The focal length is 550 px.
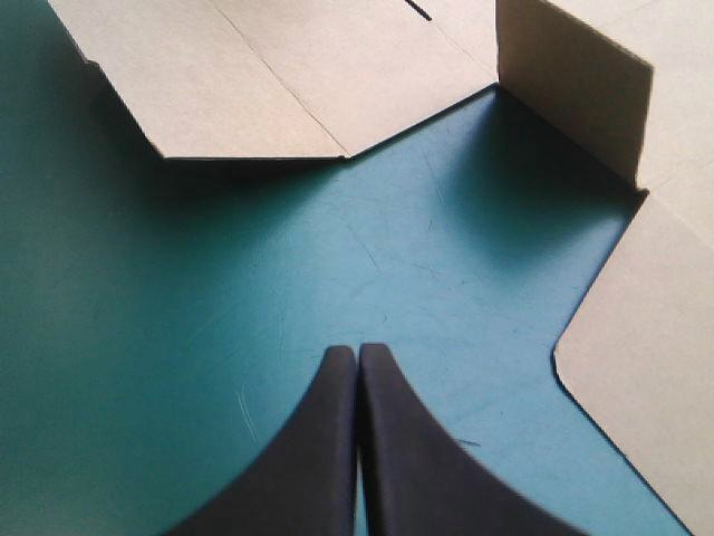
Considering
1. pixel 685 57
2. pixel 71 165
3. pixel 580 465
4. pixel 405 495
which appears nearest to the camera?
pixel 405 495

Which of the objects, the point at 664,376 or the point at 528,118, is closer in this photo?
the point at 664,376

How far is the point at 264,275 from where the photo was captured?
0.243 metres

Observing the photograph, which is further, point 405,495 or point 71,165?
point 71,165

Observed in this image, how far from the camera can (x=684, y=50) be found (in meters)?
0.330

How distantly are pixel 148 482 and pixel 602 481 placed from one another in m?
0.166

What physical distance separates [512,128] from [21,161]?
0.808 ft

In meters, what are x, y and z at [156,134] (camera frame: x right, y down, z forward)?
(-0.079, -0.043, 0.224)

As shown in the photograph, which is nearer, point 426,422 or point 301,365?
point 426,422

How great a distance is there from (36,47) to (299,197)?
0.176 meters

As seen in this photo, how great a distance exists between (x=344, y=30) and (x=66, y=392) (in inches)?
9.38

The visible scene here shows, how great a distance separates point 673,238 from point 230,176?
0.699 feet

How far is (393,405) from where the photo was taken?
9.0 cm

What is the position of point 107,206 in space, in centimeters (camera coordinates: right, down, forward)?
(-11.3, -1.6, 25.7)

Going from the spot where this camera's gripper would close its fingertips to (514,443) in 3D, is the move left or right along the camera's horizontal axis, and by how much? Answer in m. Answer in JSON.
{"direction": "right", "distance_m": 0.060}

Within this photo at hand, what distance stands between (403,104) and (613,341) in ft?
0.513

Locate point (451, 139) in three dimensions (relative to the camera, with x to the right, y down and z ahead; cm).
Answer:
(5.2, -5.3, 28.8)

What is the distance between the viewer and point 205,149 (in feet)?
0.769

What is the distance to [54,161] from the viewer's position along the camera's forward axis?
26.9 centimetres

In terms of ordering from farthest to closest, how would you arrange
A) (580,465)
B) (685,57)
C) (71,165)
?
1. (685,57)
2. (71,165)
3. (580,465)

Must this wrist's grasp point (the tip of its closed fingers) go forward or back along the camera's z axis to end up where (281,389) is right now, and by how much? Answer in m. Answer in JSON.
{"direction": "forward", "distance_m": 0.098}

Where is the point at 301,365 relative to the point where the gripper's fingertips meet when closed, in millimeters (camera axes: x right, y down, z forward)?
(-22, 19, 103)

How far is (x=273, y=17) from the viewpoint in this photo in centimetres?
33.0

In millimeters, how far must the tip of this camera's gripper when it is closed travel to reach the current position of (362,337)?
111

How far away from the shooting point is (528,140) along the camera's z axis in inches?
11.46

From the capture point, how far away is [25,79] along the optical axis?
0.966 ft

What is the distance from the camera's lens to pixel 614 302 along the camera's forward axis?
9.62 inches
